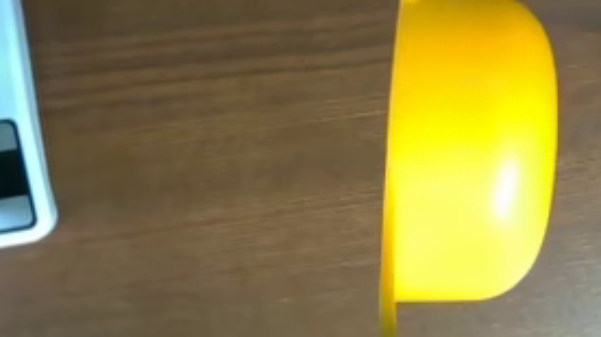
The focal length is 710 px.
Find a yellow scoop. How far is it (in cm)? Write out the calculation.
Position in the image: (475, 103)
Endpoints: (385, 182), (551, 191)
Size in pixels = √((551 - 385)² + (191 - 182)²) = 166 px
True size ≈ 2.7 cm
Depth = focal length · true size / size in pixels = 710 · 2.7 / 166 = 11.5 cm
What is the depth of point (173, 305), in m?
0.368
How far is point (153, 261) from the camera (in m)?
0.369
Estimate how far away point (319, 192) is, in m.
0.374
